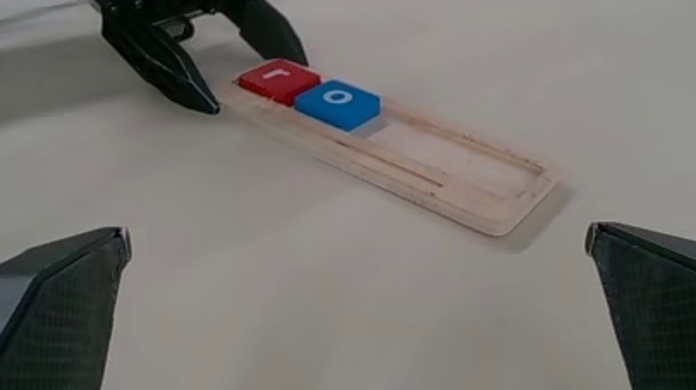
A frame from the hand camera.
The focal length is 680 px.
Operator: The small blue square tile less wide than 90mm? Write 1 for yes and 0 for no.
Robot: 1
